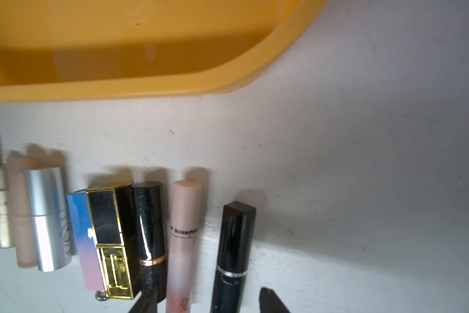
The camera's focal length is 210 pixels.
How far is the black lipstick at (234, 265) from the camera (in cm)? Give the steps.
Physical size ≈ 1.9 cm
Edges: (216, 263), (247, 268)
Size in the image = sqrt((247 - 216)^2 + (268 - 263)^2) = 31 px
Distance = focal length * physical size / size in the image = 210 * 1.9 / 31 = 12.9 cm
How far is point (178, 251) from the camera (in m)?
0.136
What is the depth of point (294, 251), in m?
0.135
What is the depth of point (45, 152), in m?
0.168
